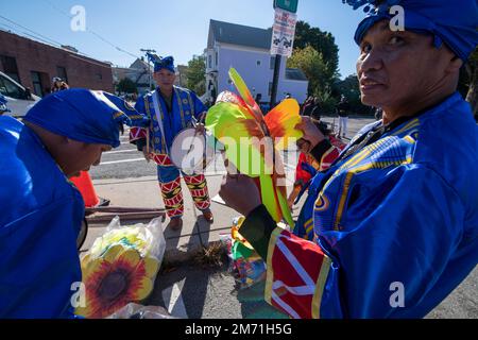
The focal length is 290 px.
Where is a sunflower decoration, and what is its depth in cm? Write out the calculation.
Position in the image: (251, 140)
Edges: (229, 70), (291, 225)
Span in the image = √((291 − 229)² + (225 − 70)²) = 167 px
Actual span ≈ 70.7 cm
Depth = focal length × actual span ÷ span in the image = 290 × 70.7 ÷ 167 = 122.8 cm
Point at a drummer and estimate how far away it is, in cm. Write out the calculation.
Position in the image: (164, 133)
Edges: (157, 56), (181, 226)
Span in the image = √((181 − 157)² + (226 − 56)²) = 172 px
Actual span ≈ 173.6 cm
Depth = focal length × actual span ÷ span in the image = 290 × 173.6 ÷ 172 = 292.7 cm
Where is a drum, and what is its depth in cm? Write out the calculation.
Position in the image: (191, 151)
Edges: (188, 129), (195, 173)
Span in the image = √((195 − 188)² + (173 − 129)²) = 45 px
Actual span ≈ 44.4 cm
Depth = focal length × actual span ÷ span in the image = 290 × 44.4 ÷ 45 = 286.1 cm
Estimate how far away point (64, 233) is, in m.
1.17
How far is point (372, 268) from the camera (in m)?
0.94
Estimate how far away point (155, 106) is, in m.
2.89
